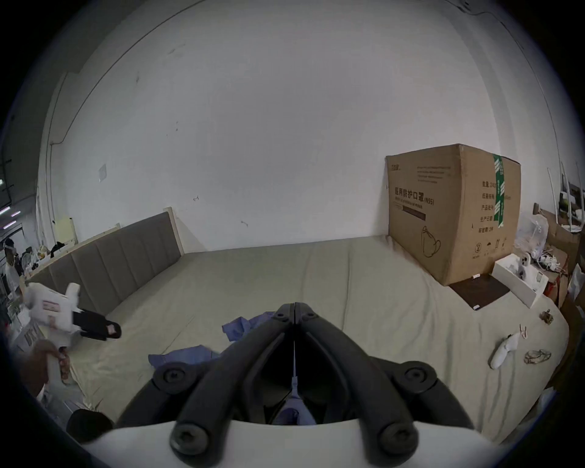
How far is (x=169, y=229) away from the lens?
1.059 m

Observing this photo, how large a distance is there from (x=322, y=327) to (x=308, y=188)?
3.157ft

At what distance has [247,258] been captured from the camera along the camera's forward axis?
37.46 inches

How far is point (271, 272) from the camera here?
0.763 meters

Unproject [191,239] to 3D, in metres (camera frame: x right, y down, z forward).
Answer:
(-0.763, 0.038, 1.163)

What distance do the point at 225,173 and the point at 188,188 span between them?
311mm

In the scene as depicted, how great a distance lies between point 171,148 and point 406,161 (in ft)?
4.820

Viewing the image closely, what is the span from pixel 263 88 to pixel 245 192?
0.672 metres

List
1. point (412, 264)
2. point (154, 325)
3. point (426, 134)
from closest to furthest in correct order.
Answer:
point (154, 325) → point (412, 264) → point (426, 134)

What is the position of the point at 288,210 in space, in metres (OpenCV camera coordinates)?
(-0.027, -0.144, 1.037)

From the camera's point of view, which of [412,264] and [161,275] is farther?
[161,275]

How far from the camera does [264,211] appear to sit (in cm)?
105.2

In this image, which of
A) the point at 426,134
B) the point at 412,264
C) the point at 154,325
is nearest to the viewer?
the point at 154,325

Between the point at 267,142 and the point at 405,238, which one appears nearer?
the point at 405,238

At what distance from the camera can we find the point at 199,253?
1144 millimetres

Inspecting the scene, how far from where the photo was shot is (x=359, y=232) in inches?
41.03

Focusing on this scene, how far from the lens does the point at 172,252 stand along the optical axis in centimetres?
105.5

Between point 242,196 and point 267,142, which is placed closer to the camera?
point 267,142

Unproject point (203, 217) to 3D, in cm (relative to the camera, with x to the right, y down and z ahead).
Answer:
(-61.4, -11.5, 109.9)

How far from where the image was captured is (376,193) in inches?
37.60

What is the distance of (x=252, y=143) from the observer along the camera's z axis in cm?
92.0

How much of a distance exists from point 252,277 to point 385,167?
96.3 cm

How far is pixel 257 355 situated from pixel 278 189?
993mm
